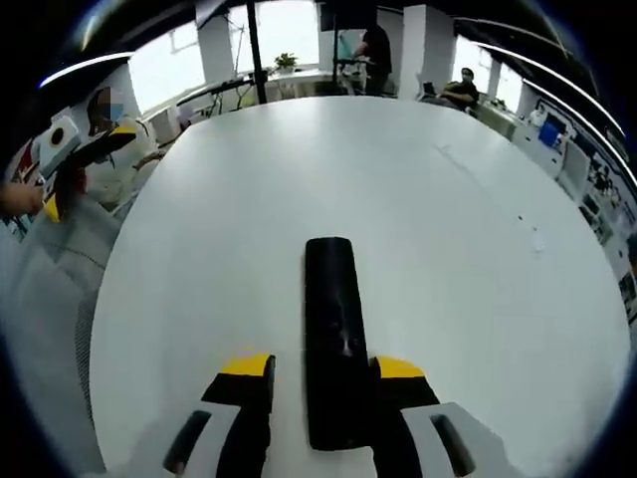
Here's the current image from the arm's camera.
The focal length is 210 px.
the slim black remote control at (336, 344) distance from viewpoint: 108 millimetres
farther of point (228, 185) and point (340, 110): Point (340, 110)
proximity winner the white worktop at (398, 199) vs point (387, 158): The white worktop at (398, 199)
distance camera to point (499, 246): 174 millimetres
